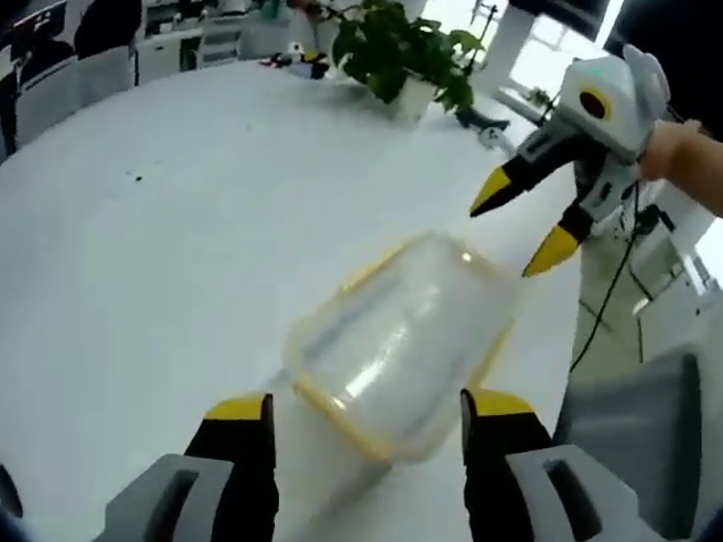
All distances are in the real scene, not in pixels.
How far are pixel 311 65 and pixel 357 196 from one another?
24.95 inches

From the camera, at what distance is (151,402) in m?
0.15

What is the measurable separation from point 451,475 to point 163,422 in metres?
0.23

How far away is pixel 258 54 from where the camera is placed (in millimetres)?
1984

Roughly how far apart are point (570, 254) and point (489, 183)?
92mm

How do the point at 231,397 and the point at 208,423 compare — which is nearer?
the point at 208,423

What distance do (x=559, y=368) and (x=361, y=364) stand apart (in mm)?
248

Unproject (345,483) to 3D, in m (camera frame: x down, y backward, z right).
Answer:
(0.154, -0.161, -0.012)

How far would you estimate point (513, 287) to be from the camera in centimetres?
32.9

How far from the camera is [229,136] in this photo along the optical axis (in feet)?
1.27

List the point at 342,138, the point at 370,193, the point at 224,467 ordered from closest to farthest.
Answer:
the point at 224,467
the point at 370,193
the point at 342,138

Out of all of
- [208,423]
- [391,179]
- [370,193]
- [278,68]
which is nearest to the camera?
[208,423]

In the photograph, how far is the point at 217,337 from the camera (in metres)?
0.20

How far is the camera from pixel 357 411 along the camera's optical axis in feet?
0.65

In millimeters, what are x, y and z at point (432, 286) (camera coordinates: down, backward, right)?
(17, -296, 77)

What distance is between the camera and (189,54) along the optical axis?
160.0 cm

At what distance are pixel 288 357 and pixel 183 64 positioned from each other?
288.6 centimetres

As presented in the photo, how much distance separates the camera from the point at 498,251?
36.7cm

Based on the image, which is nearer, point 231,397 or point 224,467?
point 224,467

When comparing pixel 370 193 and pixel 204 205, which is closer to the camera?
pixel 204 205

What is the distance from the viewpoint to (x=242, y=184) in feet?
1.06

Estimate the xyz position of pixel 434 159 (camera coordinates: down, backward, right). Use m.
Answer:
(-0.214, -0.496, 0.139)

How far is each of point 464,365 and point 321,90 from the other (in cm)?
71.0
